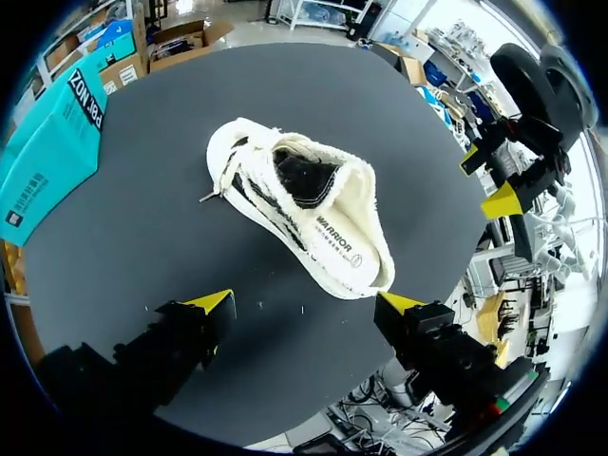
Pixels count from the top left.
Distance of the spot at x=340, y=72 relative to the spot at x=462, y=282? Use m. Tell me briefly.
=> I'd say 1.838 m.
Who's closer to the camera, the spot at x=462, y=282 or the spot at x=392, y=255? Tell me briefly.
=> The spot at x=392, y=255.
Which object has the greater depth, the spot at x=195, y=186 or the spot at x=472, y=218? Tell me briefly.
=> Looks like the spot at x=472, y=218.
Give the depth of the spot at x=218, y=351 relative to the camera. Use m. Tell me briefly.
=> 0.171 m or so.
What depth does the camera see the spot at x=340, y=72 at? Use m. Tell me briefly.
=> Depth: 0.374 m.
